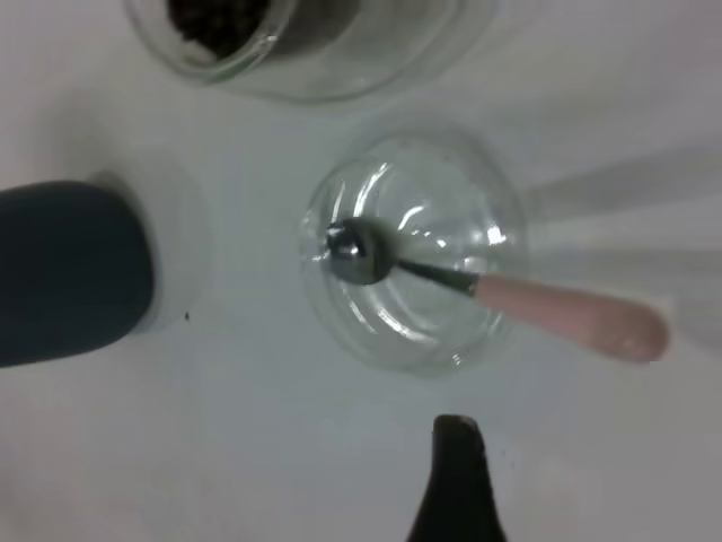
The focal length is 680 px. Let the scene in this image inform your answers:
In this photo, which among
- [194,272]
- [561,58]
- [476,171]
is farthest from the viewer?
[194,272]

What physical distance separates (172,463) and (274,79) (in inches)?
9.45

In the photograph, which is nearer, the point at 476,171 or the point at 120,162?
the point at 476,171

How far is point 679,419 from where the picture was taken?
0.203 metres

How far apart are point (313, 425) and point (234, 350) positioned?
59 millimetres

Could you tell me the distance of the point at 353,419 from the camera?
0.296 m

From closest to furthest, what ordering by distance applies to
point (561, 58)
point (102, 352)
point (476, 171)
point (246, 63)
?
point (246, 63), point (561, 58), point (476, 171), point (102, 352)

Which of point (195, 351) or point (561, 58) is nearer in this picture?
point (561, 58)

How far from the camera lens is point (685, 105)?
18.6cm

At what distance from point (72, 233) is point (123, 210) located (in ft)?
0.118

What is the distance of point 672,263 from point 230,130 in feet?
0.645

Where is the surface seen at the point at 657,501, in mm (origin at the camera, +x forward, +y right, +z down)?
(212, 92, 69)

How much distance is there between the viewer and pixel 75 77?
0.390 metres

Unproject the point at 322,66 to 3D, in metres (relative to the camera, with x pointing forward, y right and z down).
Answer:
(0.268, -0.013, -0.082)

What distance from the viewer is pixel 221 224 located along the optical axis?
1.081ft

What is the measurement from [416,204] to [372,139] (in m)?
0.031

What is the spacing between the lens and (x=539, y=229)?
0.723 feet

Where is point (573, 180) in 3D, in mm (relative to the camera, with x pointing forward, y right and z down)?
(210, 67, -30)

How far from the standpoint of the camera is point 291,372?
1.040 ft

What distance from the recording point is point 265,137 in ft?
0.974

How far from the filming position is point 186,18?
7.92 inches

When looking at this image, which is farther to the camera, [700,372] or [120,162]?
[120,162]

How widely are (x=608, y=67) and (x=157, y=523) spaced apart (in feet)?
1.240
